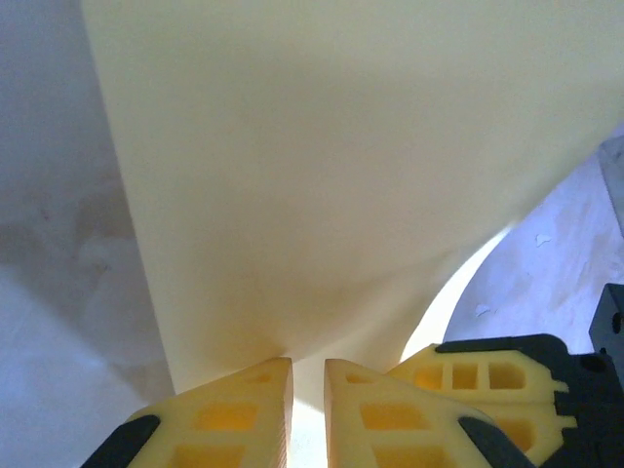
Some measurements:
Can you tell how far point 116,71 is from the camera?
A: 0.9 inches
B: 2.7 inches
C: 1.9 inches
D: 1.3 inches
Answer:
B
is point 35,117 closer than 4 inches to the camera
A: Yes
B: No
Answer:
A
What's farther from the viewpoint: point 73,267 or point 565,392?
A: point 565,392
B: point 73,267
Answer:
A
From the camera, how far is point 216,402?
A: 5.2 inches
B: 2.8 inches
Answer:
B
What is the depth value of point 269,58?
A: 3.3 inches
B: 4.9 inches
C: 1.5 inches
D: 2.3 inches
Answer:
A
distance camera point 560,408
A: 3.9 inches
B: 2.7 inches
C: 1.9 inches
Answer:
A
